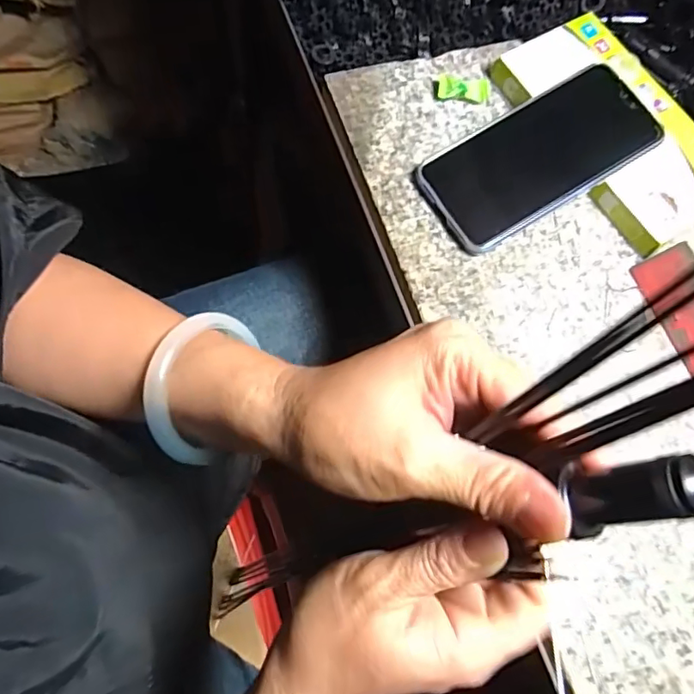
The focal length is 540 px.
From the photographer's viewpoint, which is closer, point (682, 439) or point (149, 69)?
point (682, 439)

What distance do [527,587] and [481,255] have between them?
0.218 metres

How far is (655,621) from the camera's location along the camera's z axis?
0.296 metres

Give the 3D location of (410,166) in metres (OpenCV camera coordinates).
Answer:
(0.044, -0.126, 0.378)

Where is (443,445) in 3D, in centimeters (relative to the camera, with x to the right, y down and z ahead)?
(3.2, 3.3, 18.1)

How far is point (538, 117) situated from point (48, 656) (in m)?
0.405

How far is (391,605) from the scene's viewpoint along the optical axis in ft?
0.658

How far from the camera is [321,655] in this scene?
207mm

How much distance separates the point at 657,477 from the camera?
15.4 cm

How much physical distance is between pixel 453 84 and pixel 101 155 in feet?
3.485

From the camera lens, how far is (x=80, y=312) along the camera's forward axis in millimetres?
263

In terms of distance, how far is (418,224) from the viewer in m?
0.363

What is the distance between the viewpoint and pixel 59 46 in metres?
1.043

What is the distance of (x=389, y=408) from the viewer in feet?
0.608

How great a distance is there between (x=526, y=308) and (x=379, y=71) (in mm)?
209

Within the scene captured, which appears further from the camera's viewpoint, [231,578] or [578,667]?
[231,578]

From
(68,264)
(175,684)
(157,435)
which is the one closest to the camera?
(157,435)

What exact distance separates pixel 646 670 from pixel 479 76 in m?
0.401

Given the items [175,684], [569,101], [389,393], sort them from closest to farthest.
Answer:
[389,393] → [175,684] → [569,101]

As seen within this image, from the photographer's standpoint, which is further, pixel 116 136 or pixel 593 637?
pixel 116 136

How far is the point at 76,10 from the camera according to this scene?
97.3 cm

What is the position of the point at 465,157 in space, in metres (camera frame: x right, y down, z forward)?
(0.080, -0.128, 0.367)

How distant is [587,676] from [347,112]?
37.6 centimetres
